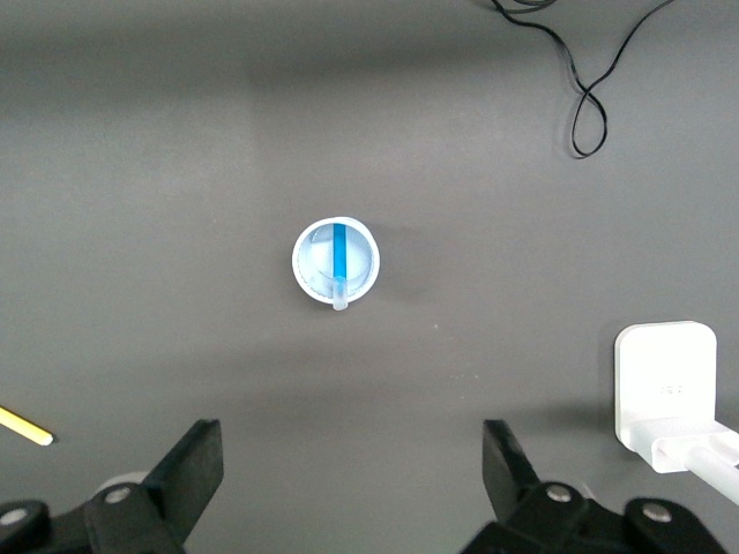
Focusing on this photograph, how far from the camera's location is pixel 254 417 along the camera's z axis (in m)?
0.602

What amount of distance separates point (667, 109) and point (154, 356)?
714mm

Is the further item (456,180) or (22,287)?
(22,287)

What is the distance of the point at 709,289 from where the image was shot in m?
0.555

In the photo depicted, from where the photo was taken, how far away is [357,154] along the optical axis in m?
0.545

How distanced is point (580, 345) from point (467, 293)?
0.532 ft

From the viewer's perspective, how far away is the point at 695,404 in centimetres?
56.0

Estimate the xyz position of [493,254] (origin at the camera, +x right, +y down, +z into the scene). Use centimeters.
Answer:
(15.1, -3.0, 55.8)

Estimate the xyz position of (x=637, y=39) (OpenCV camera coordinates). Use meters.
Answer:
(0.308, -0.278, 0.515)

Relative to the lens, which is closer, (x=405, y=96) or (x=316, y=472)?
(x=405, y=96)

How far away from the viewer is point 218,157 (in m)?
0.551

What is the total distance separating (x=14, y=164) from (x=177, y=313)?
0.275 m

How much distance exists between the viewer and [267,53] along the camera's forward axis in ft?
1.740

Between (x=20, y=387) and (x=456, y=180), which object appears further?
(x=20, y=387)

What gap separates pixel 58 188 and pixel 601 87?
2.233 feet

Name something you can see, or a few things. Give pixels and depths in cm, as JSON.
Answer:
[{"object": "blue cup", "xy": [312, 262], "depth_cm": 53.8}, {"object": "blue marker", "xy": [341, 257], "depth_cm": 53.1}]

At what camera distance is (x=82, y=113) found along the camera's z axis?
1.797 ft

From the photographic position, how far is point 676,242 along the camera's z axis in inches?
21.58
